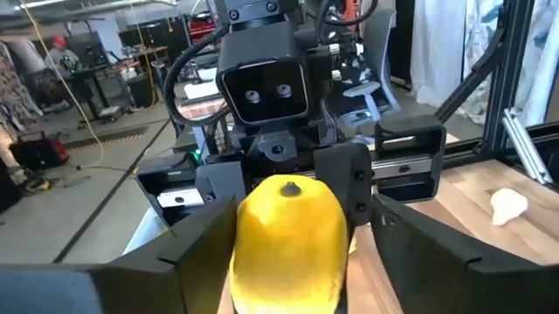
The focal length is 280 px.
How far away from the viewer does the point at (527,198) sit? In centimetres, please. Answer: 47.7 centimetres
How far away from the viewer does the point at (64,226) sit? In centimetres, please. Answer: 229.7 centimetres
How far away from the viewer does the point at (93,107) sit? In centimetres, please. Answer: 500.4 centimetres
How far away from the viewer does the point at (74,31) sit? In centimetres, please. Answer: 450.2 centimetres
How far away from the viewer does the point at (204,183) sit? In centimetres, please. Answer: 15.9 centimetres
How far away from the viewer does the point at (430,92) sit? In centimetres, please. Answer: 325.3 centimetres
